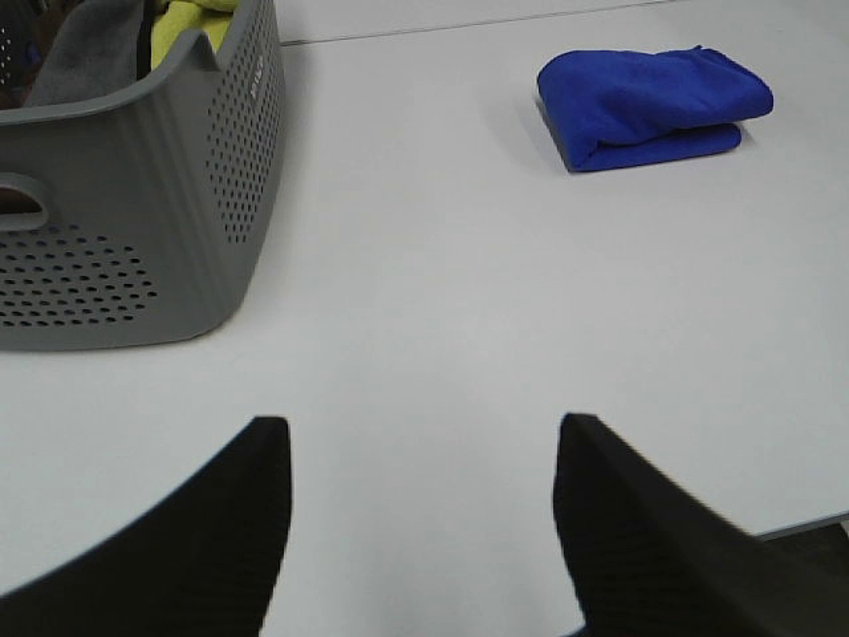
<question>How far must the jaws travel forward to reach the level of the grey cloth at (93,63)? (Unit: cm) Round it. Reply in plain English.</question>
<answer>For the fingertips to be even with the grey cloth at (93,63), the arm must advance 38 centimetres.</answer>
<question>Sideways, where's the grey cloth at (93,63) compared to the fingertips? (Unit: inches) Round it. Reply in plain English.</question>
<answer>Lining my fingers up with the grey cloth at (93,63) takes a sideways move of 9 inches left.</answer>
